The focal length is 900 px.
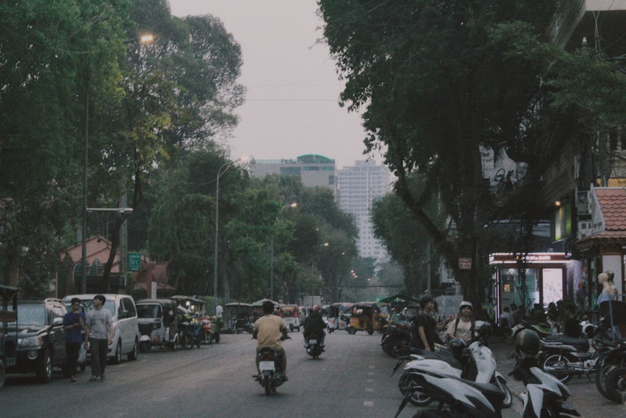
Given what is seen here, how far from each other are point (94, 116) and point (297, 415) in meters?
23.6

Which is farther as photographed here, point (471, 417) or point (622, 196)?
point (622, 196)

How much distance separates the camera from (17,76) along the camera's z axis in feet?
79.2

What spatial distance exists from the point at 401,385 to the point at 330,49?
21.4m

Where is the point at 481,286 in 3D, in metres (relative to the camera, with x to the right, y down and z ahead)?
(8.62, 3.95, 46.16)

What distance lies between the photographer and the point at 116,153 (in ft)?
116

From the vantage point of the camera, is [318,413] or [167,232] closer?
[318,413]

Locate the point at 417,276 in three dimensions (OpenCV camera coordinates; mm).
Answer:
(8956, 5775, 76875)

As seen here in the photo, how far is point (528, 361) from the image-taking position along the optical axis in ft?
35.4

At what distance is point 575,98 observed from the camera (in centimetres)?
1673

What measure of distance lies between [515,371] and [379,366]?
44.8 ft

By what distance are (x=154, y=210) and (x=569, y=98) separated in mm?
46904

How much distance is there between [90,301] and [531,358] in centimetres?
1801

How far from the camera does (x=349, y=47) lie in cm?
3131

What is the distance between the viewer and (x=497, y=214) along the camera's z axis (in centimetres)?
3528

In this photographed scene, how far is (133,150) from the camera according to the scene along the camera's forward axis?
35375mm

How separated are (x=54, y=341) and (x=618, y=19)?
17358 mm

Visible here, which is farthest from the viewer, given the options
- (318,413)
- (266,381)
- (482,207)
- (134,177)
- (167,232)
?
(167,232)

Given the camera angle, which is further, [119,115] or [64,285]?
[64,285]

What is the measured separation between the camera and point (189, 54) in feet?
244

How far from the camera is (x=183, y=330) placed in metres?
35.9

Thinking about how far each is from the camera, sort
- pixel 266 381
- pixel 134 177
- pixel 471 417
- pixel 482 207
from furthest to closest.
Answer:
pixel 134 177 → pixel 482 207 → pixel 266 381 → pixel 471 417

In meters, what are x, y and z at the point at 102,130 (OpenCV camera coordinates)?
(-8.25, -3.07, 35.34)
